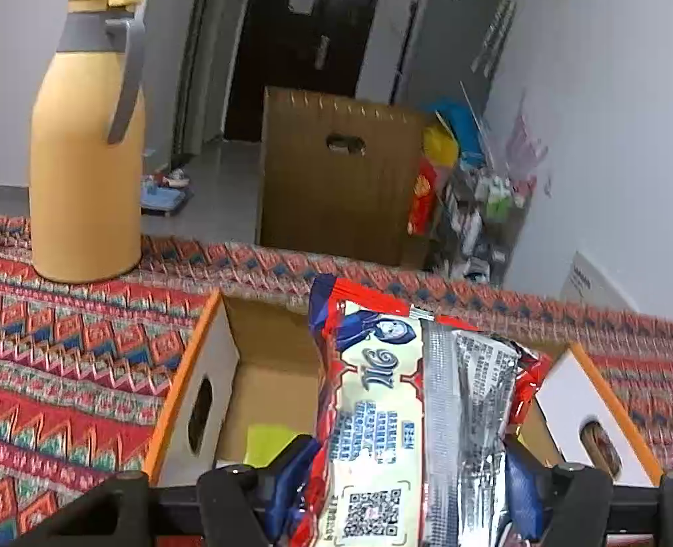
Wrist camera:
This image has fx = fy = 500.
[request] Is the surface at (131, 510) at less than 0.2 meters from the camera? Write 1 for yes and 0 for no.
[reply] 1
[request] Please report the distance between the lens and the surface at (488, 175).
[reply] 2.02 meters
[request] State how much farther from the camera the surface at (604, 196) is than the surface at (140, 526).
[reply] 1.35 meters
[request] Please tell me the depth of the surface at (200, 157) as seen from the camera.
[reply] 3.93 meters
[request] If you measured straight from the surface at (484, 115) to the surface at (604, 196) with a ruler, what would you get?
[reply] 1.59 meters
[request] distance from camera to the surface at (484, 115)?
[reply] 2.84 meters
